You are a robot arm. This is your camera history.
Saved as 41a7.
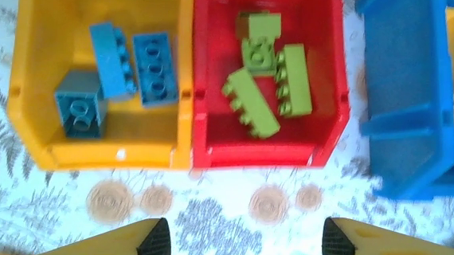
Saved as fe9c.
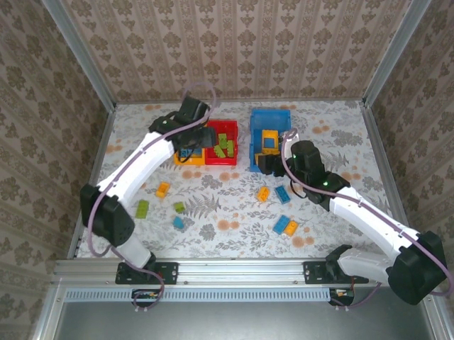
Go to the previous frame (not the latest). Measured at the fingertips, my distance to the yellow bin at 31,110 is 0.197 m.
